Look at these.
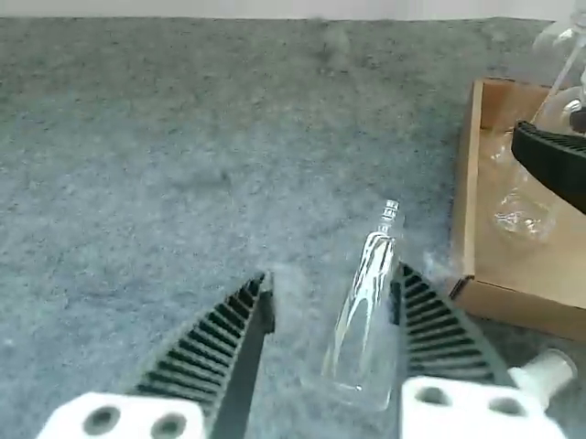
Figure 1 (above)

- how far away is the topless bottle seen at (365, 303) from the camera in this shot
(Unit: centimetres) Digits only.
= 23.6
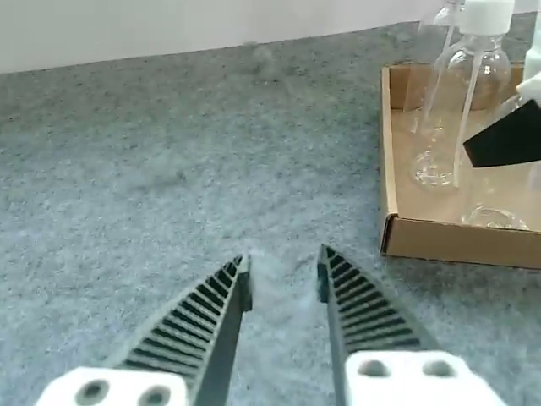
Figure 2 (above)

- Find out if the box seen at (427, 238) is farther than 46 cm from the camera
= No.
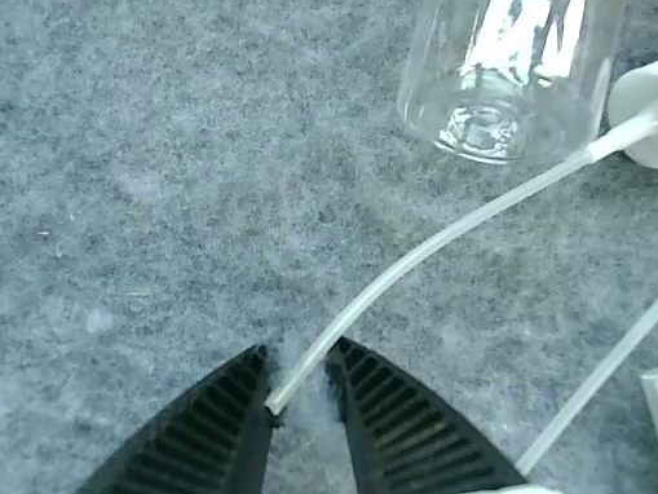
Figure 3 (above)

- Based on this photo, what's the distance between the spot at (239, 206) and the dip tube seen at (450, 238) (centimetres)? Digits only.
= 5.2
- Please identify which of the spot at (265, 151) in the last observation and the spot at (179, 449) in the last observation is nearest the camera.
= spot at (179, 449) in the last observation
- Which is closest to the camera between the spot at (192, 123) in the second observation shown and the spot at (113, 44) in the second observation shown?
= spot at (192, 123) in the second observation shown
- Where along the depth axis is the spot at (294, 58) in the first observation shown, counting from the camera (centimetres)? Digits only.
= 36.0
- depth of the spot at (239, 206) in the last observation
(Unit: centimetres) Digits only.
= 14.3
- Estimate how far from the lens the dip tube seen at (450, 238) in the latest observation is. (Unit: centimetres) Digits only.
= 14.0
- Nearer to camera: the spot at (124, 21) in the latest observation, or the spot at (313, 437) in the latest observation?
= spot at (313, 437) in the latest observation
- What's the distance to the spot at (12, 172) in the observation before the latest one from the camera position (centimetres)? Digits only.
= 33.7
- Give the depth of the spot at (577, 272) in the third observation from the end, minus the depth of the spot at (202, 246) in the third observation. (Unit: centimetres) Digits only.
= 9.8
